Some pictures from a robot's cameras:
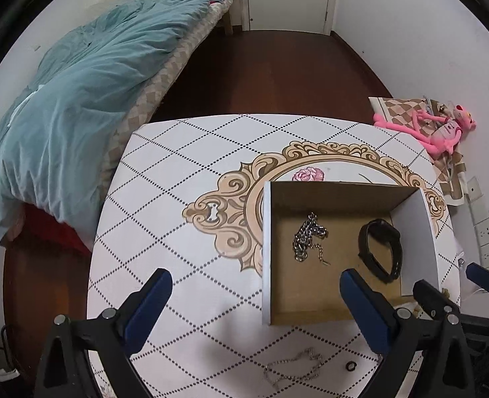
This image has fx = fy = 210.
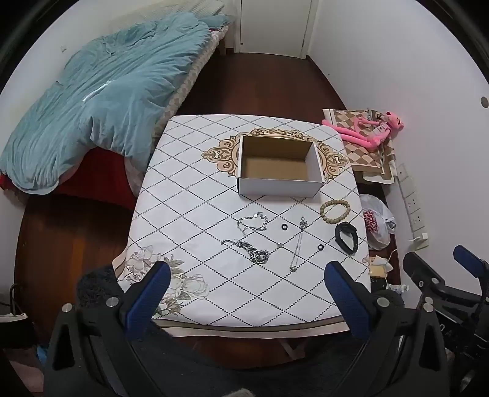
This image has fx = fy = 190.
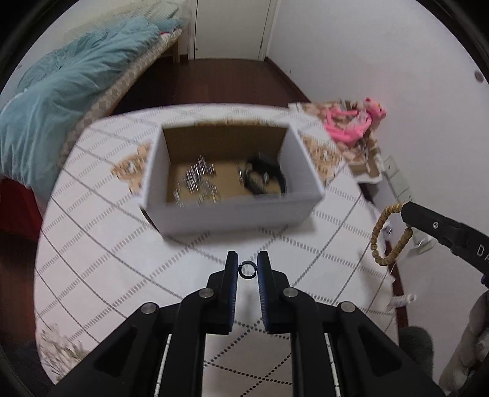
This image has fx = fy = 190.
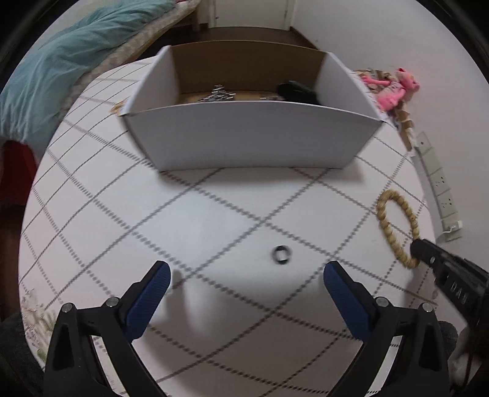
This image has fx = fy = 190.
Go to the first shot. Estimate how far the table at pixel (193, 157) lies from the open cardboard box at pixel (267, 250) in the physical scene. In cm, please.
19.1 cm.
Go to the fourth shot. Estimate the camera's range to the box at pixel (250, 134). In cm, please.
11.8 cm.
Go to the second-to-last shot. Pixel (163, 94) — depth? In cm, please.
113.9 cm.
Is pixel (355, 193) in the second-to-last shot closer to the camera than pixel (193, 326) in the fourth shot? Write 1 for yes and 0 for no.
0
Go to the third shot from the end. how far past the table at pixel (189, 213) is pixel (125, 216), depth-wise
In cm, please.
43.2 cm.
